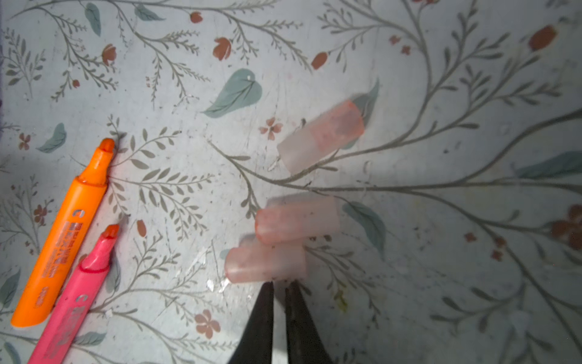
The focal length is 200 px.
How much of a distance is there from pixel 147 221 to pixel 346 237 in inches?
4.31

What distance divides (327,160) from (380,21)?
62 millimetres

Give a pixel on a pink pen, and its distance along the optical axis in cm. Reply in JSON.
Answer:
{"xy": [79, 293], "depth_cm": 11.3}

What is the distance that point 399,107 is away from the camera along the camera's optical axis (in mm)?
89

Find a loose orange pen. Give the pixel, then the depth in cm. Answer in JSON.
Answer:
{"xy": [62, 234], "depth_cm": 11.5}

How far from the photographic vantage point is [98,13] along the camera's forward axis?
0.13 meters

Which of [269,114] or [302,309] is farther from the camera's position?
[269,114]

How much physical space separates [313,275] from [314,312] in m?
0.02

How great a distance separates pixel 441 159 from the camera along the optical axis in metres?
0.09

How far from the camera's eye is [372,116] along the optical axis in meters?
0.09

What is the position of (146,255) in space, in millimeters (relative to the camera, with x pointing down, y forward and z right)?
(41, 117, -78)

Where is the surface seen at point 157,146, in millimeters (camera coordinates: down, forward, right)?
(-17, 116, -71)

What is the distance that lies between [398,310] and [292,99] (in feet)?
0.33

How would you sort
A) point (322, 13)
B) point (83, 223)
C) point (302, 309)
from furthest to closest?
point (83, 223) > point (322, 13) > point (302, 309)

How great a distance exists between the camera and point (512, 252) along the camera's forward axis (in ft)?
0.26

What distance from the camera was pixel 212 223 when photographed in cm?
10.8

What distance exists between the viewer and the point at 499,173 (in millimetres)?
81

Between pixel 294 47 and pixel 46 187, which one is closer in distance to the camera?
pixel 294 47

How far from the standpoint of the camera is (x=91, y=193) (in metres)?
0.12
